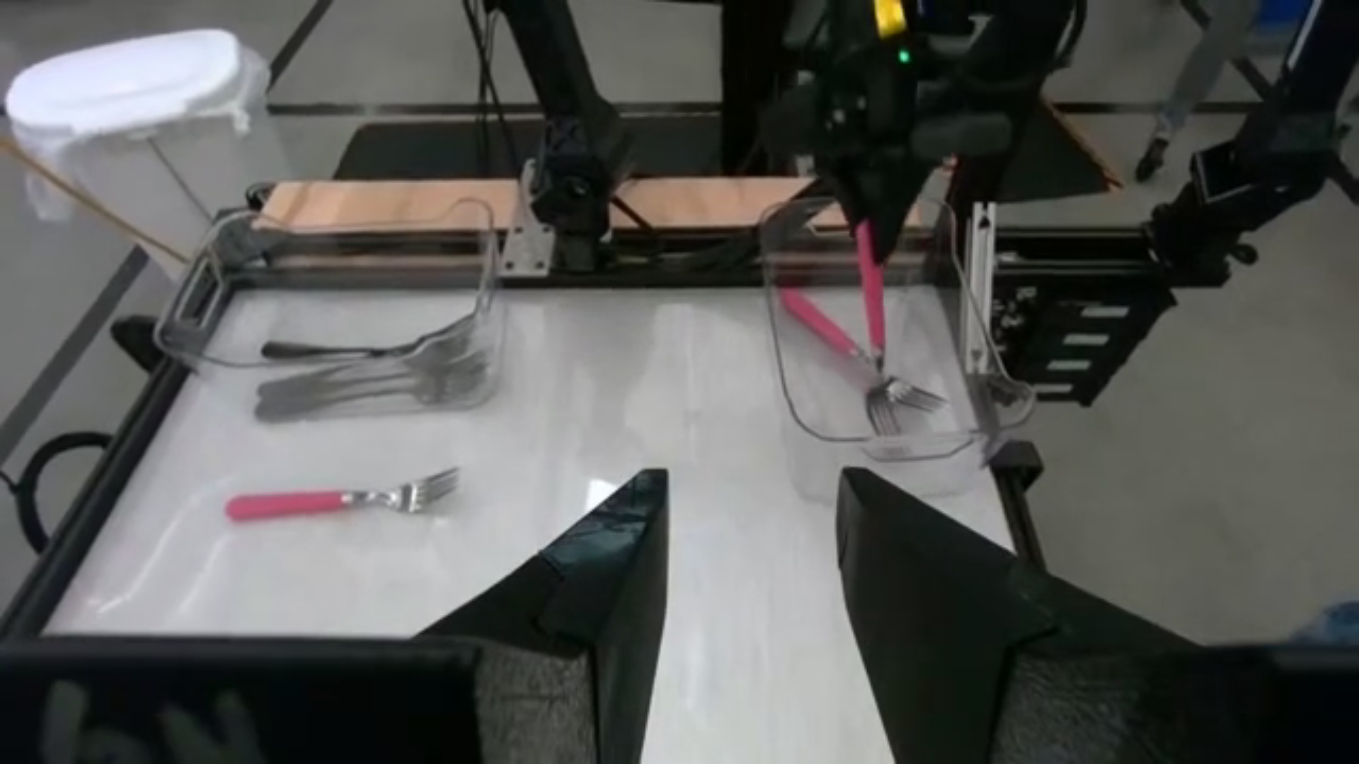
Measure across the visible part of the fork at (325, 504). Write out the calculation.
Physical size ≈ 17.9 cm
Edges: (228, 517), (456, 487)
Size in the image = √((456 − 228)² + (517 − 487)²) = 230 px
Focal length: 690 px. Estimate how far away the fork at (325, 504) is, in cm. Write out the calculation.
Distance = focal length × physical size / size in the image = 690 × 17.9 / 230 = 53.7 cm
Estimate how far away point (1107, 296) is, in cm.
69.2
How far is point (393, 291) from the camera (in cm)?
69.7
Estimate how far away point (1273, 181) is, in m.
0.59
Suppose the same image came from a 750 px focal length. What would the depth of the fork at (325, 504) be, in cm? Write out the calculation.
Distance = focal length × physical size / size in the image = 750 × 17.9 / 230 = 58.4 cm
